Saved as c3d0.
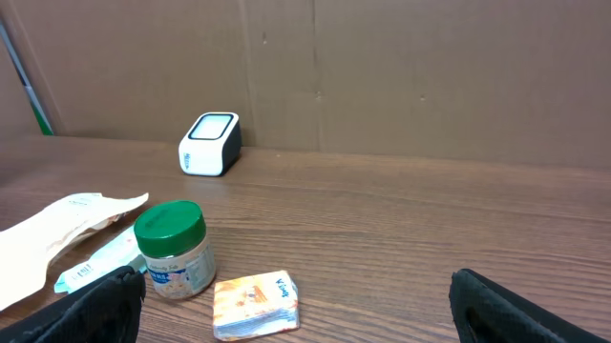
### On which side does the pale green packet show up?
Left

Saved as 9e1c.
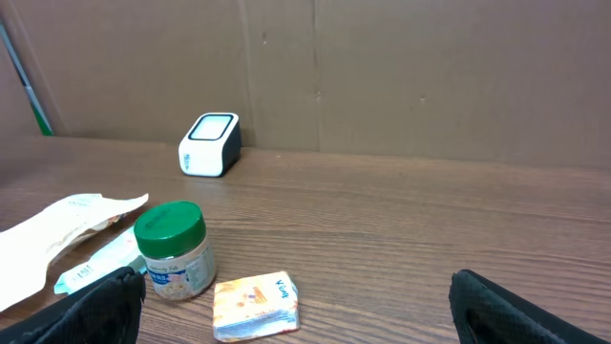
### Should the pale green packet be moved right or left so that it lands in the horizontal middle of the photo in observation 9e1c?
Right

